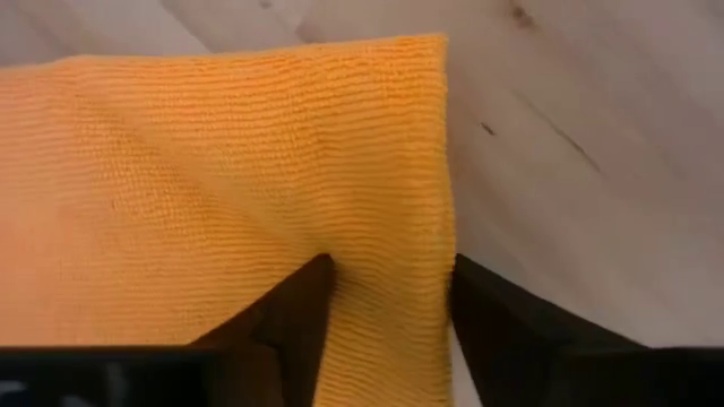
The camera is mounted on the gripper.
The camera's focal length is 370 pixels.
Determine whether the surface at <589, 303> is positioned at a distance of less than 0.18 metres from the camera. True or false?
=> True.
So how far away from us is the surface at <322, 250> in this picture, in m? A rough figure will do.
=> 0.10 metres.
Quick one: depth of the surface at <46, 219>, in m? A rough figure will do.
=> 0.12 metres.
